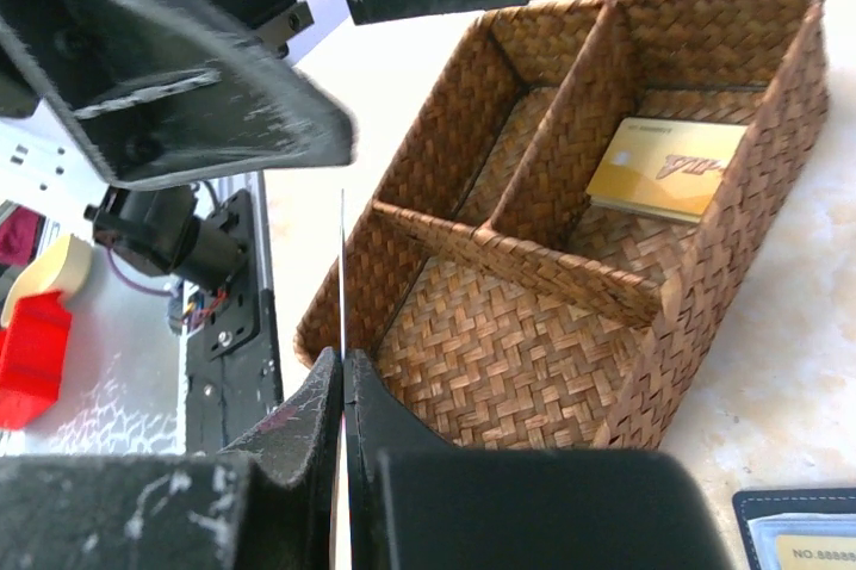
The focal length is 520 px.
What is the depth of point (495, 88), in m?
0.372
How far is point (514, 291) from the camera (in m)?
0.329
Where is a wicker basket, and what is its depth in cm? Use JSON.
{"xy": [538, 301], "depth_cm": 31.7}
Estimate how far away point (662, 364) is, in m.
0.210
